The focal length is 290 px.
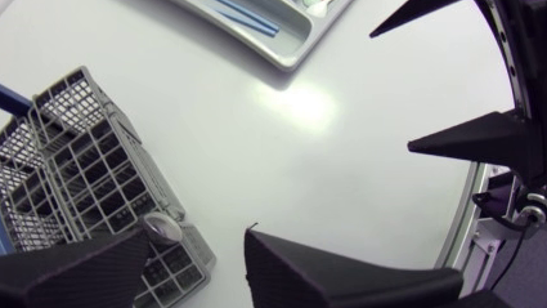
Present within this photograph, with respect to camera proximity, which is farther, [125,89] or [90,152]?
[125,89]

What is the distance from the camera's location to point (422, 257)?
12.93 inches

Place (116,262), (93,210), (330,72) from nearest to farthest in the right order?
1. (116,262)
2. (93,210)
3. (330,72)

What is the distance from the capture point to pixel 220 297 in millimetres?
291

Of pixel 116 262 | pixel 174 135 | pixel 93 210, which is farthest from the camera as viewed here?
pixel 174 135

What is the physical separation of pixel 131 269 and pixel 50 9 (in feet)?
1.74

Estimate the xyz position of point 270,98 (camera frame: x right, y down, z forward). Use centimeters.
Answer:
(-0.2, -6.7, 35.4)

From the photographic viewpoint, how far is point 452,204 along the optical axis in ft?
1.15

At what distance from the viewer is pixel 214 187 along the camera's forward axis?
319 millimetres

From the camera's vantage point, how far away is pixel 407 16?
0.13m

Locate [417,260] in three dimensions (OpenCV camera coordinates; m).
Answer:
(0.192, 0.132, 0.327)

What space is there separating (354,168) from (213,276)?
0.20 m

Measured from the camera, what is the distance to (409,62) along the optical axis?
1.300ft

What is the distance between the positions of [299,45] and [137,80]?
0.22 metres

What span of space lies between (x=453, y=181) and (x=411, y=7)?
32.0 centimetres

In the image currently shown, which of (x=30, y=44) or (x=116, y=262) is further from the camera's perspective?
(x=30, y=44)

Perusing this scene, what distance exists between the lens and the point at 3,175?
0.18 metres

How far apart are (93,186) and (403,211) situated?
34.0 cm

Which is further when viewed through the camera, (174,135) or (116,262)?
(174,135)

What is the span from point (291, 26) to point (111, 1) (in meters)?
0.29

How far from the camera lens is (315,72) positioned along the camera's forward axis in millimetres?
370

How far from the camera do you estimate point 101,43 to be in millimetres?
350

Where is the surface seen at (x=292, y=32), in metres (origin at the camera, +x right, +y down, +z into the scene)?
(0.032, -0.165, 0.379)
